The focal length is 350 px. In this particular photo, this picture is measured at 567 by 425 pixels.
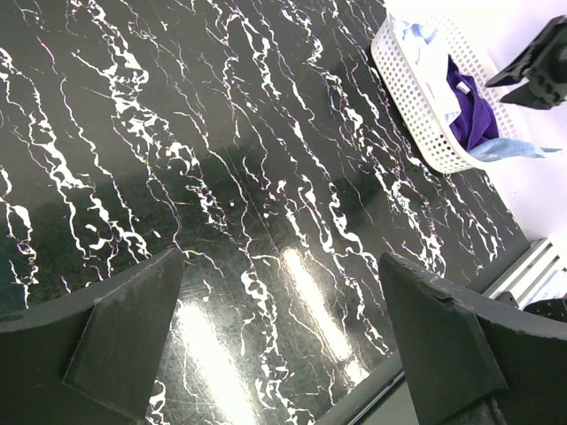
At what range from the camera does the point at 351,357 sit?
18.22 inches

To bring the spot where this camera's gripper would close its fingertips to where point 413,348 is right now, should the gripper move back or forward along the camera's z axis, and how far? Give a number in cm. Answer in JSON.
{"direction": "back", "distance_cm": 3.8}

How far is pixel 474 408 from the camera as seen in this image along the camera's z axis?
0.08 m

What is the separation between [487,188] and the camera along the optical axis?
2.313 ft

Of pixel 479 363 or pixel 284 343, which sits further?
pixel 284 343

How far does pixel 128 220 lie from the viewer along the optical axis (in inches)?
15.62

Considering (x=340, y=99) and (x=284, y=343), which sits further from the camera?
(x=340, y=99)

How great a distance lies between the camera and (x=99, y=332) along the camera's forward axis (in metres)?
0.09

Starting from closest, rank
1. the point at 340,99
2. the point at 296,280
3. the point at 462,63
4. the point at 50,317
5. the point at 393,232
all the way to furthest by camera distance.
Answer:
the point at 50,317
the point at 296,280
the point at 393,232
the point at 340,99
the point at 462,63

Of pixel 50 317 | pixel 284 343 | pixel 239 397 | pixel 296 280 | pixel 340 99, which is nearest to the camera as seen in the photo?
pixel 50 317

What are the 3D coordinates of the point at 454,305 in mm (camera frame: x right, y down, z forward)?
(43, 23, 87)

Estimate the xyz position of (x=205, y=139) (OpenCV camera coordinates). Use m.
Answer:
(-0.108, -0.104, 0.468)

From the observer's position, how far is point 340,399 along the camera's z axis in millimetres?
439

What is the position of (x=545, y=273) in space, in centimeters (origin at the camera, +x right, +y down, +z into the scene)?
(53.4, 11.8, 70.0)

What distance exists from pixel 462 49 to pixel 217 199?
617mm

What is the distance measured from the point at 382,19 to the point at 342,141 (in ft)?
1.14

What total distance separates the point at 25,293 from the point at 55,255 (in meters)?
0.04

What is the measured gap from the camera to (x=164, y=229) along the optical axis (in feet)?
1.35

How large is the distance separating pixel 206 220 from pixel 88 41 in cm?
27.9

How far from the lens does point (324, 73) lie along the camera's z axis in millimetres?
603

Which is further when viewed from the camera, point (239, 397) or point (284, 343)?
point (284, 343)

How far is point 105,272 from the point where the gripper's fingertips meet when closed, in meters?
0.30

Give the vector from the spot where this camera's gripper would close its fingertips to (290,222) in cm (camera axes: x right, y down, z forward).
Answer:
(0.9, -1.0, 33.6)

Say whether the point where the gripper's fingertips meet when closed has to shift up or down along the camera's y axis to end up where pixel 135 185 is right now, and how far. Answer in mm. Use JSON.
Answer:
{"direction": "up", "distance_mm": 55}

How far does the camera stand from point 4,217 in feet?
1.14

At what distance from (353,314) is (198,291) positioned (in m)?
0.22

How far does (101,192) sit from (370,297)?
38.2 centimetres
